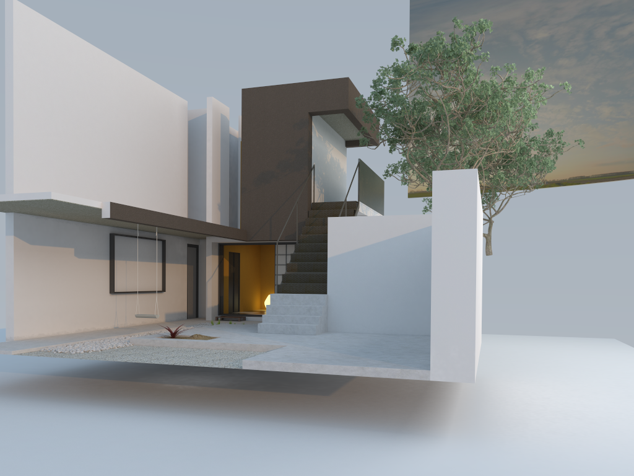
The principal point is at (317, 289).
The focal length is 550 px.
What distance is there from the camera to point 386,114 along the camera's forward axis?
37.9ft

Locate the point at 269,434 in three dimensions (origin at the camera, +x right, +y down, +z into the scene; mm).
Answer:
(-540, 1653, 6235)

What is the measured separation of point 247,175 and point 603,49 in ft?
50.6

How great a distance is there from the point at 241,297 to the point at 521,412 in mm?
10018

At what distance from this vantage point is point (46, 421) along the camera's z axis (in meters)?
6.73

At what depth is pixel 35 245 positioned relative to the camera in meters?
9.76

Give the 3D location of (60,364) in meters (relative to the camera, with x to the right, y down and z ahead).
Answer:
(-5.28, 1.53, 11.26)

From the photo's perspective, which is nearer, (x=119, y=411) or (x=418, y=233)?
(x=119, y=411)

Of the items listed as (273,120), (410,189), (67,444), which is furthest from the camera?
(410,189)

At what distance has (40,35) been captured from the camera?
9.81m

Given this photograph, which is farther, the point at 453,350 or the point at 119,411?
the point at 119,411

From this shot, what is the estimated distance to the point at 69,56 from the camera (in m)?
10.5

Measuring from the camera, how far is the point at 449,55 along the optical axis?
9415 millimetres

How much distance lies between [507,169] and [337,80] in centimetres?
796

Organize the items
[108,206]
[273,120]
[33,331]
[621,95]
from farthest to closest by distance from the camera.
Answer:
1. [621,95]
2. [273,120]
3. [33,331]
4. [108,206]

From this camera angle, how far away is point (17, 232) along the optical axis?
30.8ft

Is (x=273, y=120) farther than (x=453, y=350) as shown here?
Yes

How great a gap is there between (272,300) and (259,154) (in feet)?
14.4

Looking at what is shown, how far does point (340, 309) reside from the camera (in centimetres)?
1065

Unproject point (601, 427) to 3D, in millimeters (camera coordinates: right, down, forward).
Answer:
(3449, 1674, 6627)

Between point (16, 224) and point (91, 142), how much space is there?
2.62 metres

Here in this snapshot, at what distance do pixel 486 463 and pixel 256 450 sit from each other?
2.30 m

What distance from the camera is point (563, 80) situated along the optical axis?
69.9 ft
